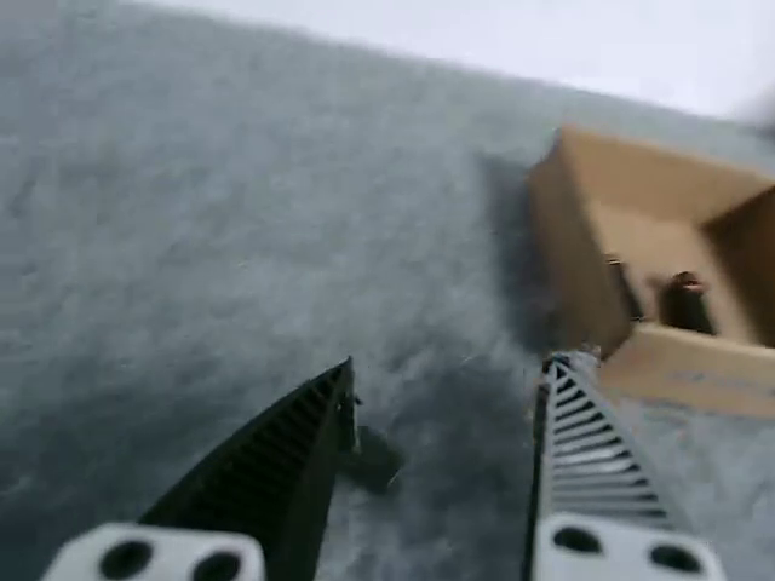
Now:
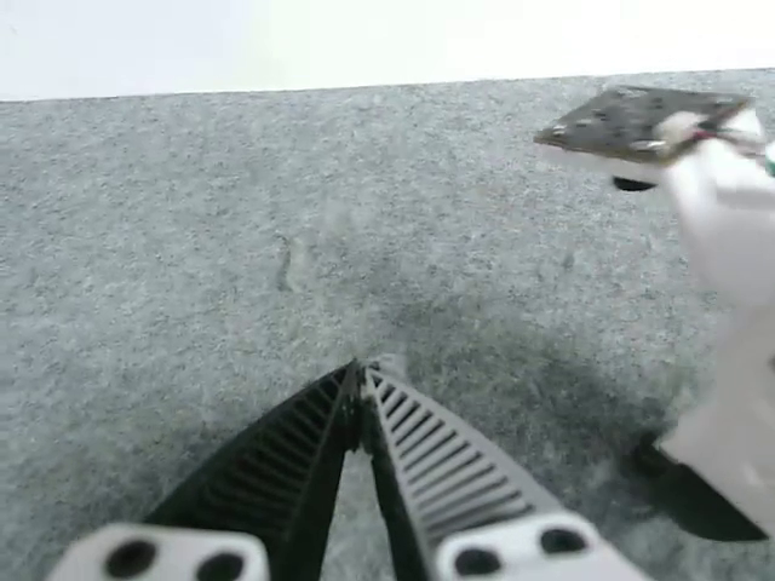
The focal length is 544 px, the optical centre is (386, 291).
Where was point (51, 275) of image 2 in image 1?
out of view
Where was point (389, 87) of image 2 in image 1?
[181, 20]
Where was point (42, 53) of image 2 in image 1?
out of view
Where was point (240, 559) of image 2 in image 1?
on the gripper
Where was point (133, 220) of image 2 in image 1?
out of view
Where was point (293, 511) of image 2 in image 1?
on the gripper
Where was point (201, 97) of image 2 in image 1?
out of view
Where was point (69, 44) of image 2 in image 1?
out of view
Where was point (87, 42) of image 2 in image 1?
out of view
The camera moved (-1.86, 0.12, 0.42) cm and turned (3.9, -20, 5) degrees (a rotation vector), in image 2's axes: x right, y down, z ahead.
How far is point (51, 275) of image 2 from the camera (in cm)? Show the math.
Same point in image 1: out of view, so can't triangulate
Estimated depth ~ 29.9 cm
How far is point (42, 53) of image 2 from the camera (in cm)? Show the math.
Same point in image 1: out of view, so can't triangulate
Estimated depth ~ 42.1 cm
